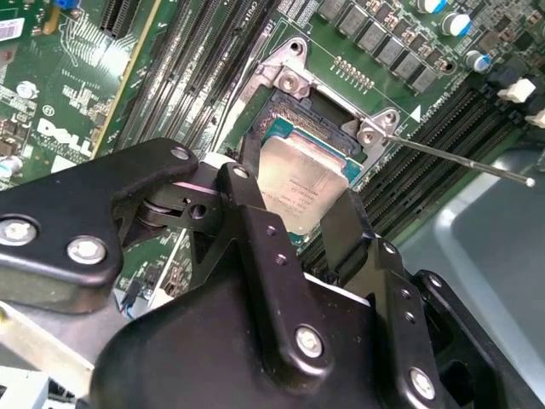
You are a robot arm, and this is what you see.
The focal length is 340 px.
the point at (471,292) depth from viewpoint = 6.2 in
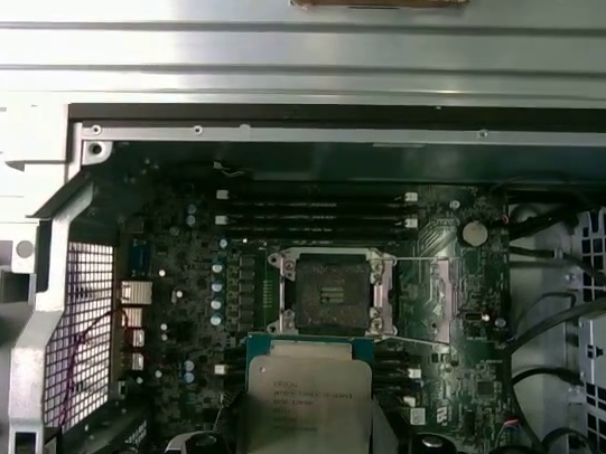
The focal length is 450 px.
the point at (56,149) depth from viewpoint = 8.2 in
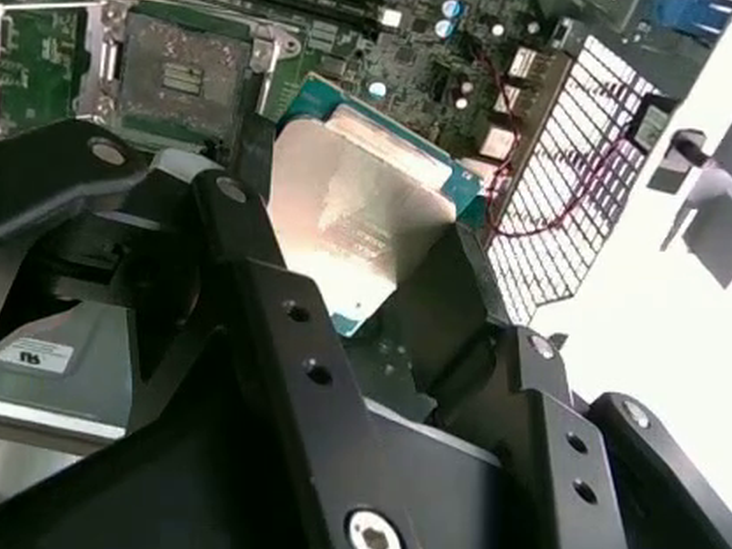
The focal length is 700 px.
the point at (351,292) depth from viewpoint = 6.3 in
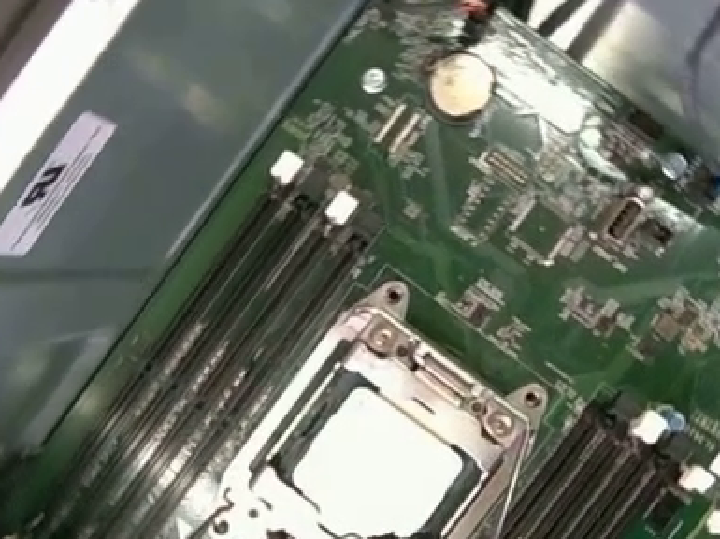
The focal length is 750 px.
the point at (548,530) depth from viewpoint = 9.3 in
